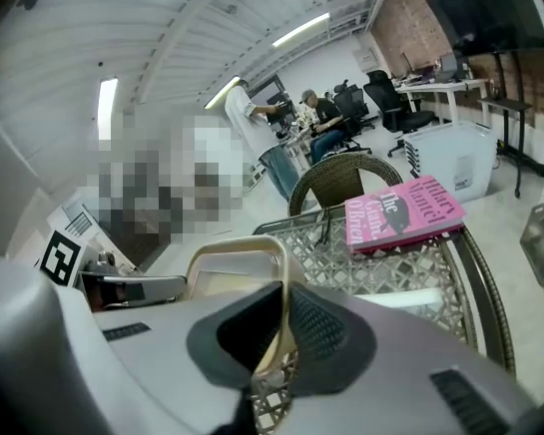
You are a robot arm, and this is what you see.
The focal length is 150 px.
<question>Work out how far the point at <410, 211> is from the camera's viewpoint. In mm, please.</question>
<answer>Roughly 232 millimetres.</answer>
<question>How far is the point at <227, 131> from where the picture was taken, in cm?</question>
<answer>That's 391.5 centimetres.</answer>
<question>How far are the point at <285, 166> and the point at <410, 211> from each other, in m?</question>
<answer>Roughly 1.362 metres.</answer>
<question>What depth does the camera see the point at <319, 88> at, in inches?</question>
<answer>Somewhere near 128.8 inches.</answer>
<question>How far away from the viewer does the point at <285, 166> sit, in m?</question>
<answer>Its depth is about 1.484 metres.</answer>
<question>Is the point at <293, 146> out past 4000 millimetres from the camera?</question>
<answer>No.</answer>
